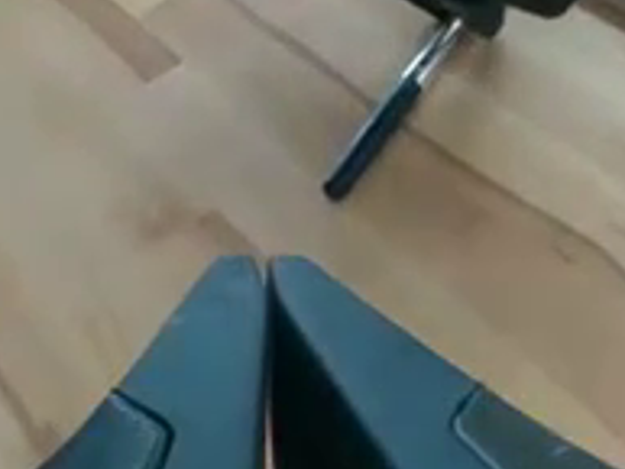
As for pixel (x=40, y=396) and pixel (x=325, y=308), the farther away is pixel (x=40, y=396).
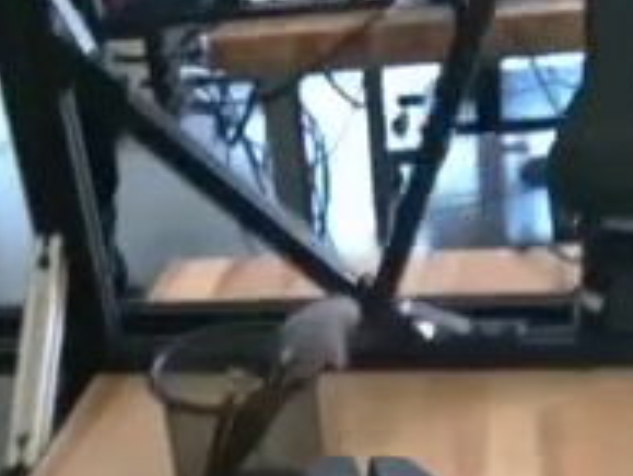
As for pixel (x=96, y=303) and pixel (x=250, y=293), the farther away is pixel (x=250, y=293).
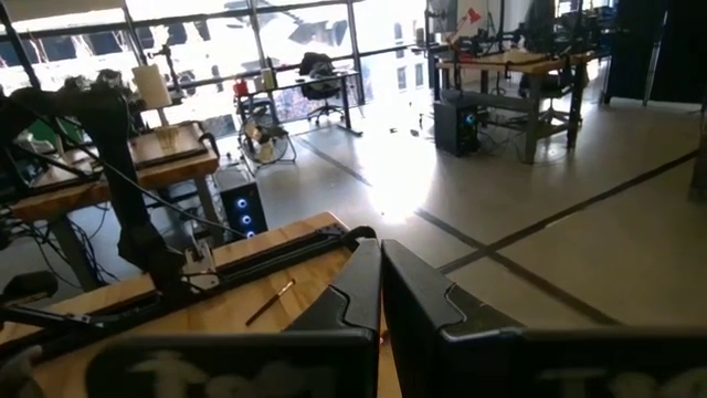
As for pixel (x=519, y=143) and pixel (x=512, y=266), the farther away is pixel (x=519, y=143).
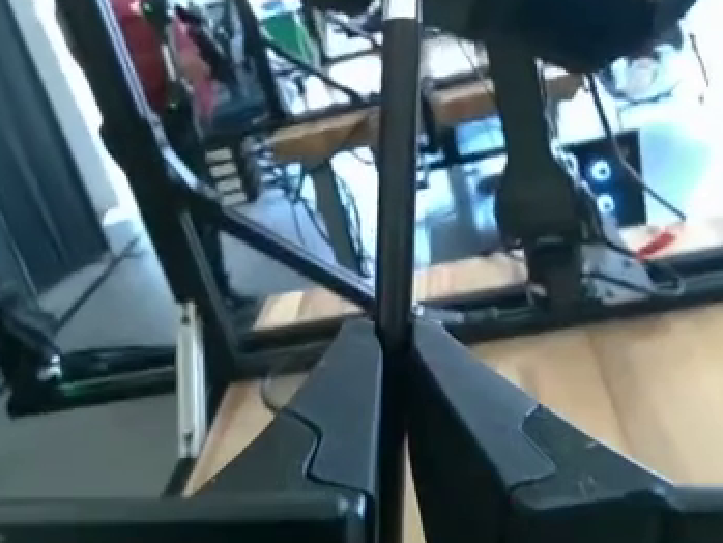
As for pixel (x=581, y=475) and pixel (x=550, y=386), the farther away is pixel (x=550, y=386).
